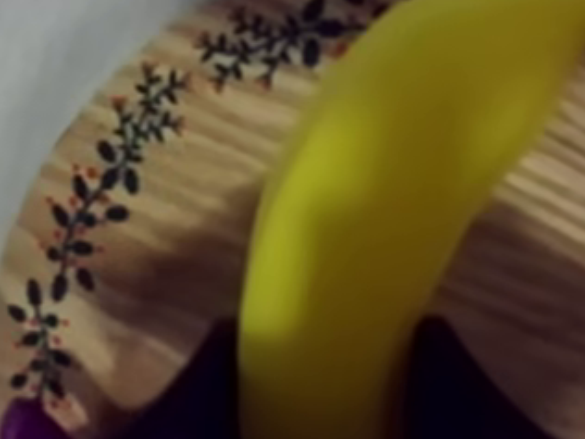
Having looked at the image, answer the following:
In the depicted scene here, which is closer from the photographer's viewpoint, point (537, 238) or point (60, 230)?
point (537, 238)

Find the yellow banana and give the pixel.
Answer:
(400, 191)

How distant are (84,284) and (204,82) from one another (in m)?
0.070

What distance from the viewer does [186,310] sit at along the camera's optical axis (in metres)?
0.204

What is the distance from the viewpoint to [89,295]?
209mm

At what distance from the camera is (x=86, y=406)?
21.1 centimetres

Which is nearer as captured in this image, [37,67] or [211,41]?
[211,41]

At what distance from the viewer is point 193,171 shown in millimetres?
198

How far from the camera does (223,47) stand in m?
0.189

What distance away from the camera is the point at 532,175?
174mm

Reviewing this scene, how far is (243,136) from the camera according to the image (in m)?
0.192

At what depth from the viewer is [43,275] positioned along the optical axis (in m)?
0.211

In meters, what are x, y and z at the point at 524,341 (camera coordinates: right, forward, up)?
(0.060, 0.179, -0.032)

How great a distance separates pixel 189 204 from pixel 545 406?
11.1 cm

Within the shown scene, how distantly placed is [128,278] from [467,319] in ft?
0.317

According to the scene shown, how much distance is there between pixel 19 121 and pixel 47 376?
0.082 metres

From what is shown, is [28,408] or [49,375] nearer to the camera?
[28,408]

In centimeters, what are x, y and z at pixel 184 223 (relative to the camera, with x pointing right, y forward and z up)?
(-3.0, 20.1, -0.1)
